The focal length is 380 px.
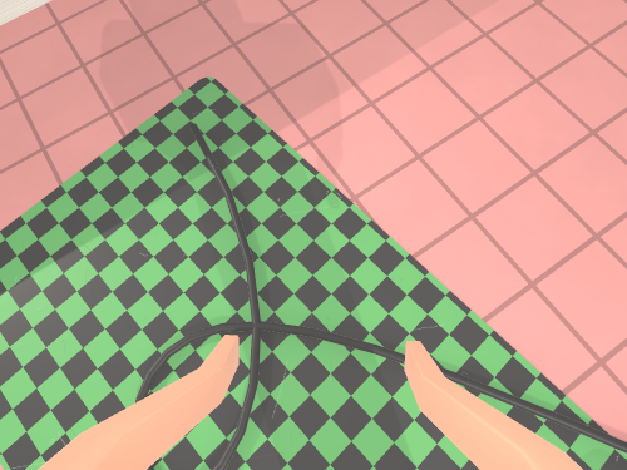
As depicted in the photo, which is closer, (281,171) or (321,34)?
(281,171)

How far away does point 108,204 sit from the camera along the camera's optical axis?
27.7 centimetres

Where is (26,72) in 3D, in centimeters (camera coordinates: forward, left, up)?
(32.3, 23.9, 13.6)

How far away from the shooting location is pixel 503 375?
22.6 cm

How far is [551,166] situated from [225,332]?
9.88 inches

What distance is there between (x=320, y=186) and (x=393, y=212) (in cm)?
5.4

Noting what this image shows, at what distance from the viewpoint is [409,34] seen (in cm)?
31.5

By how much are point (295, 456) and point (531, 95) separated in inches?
11.77

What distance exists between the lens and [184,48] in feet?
1.057

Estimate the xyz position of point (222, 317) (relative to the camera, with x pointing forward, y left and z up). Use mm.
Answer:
(246, 58, -53)

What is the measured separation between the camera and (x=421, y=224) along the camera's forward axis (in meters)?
0.261

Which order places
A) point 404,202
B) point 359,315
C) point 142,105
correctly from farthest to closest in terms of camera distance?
1. point 142,105
2. point 404,202
3. point 359,315

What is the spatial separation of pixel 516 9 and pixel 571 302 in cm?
24.2

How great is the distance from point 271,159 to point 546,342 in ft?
0.709

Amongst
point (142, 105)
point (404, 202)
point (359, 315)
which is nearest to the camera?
point (359, 315)

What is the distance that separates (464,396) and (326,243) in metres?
0.156

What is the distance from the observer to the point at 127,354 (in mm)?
242

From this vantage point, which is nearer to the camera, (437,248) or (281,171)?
(437,248)

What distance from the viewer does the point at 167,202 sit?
0.275 metres

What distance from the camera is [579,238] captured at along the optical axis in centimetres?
25.2

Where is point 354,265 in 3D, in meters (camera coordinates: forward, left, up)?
(0.253, -0.027, -0.020)

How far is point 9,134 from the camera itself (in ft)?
0.994

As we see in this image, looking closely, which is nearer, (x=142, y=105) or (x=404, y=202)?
(x=404, y=202)
